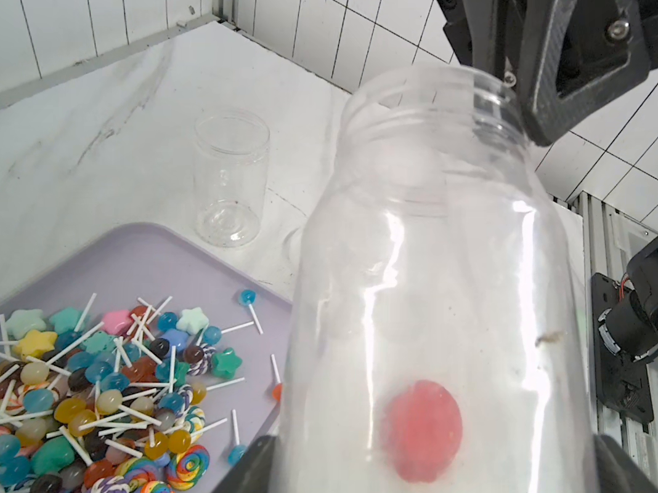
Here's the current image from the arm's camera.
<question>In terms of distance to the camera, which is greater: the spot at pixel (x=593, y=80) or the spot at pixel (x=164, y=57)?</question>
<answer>The spot at pixel (x=164, y=57)</answer>
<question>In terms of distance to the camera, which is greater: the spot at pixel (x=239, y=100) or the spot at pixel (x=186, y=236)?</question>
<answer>The spot at pixel (x=239, y=100)</answer>
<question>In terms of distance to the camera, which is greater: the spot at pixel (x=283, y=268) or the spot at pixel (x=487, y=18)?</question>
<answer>The spot at pixel (x=283, y=268)</answer>
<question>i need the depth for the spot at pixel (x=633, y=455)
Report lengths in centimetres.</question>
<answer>~40 cm</answer>
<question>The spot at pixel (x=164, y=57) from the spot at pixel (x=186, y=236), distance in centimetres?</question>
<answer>~31 cm</answer>
